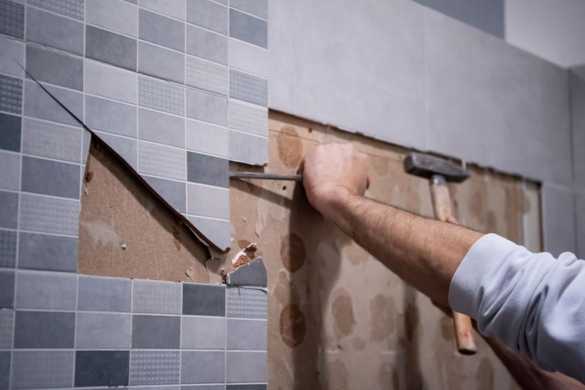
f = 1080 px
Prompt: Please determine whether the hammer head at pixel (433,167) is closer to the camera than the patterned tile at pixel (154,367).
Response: no

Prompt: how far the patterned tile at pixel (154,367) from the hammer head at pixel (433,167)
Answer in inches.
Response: Around 23.1in.

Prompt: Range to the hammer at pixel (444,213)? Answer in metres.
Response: 1.727m or so.

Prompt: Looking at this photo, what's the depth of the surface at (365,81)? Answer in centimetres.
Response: 175.7cm, roughly.

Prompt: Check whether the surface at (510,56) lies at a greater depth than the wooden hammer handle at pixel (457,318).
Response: yes

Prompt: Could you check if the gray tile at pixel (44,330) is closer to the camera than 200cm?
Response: yes

